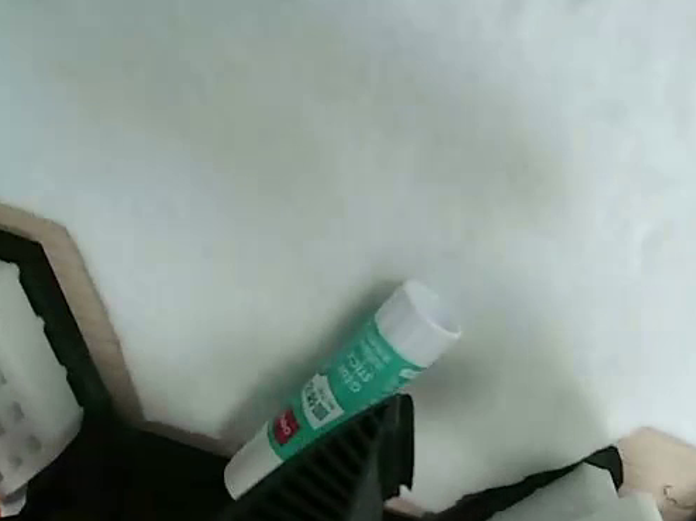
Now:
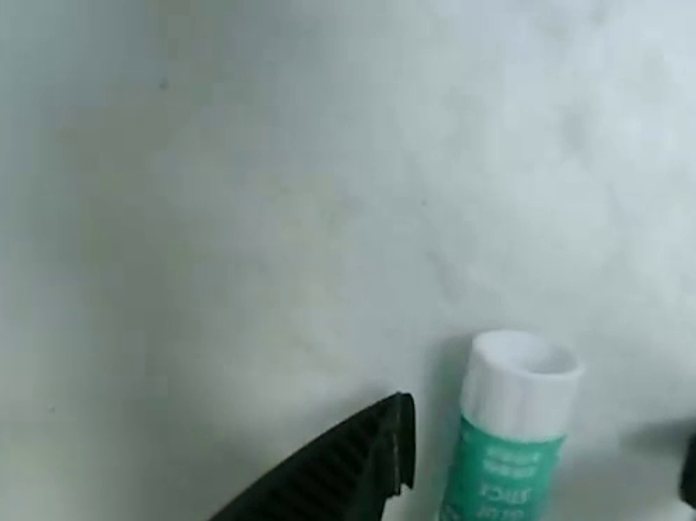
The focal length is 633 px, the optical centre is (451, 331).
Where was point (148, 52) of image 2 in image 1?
out of view
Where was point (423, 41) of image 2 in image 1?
out of view
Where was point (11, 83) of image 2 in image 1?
out of view
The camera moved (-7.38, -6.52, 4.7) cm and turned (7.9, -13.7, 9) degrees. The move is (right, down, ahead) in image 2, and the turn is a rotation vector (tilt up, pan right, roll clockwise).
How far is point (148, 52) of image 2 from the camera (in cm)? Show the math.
Same point in image 1: out of view, so can't triangulate
Depth ~ 12.0 cm
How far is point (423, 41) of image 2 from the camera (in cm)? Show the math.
Same point in image 1: out of view, so can't triangulate
Depth ~ 11.6 cm
